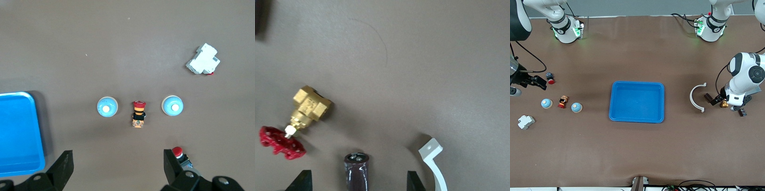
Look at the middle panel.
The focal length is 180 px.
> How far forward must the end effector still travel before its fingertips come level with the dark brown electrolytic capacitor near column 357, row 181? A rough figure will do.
~4 centimetres
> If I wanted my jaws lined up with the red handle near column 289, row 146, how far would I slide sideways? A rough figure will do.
left by 7 centimetres
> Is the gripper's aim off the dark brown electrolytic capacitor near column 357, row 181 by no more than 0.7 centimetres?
no
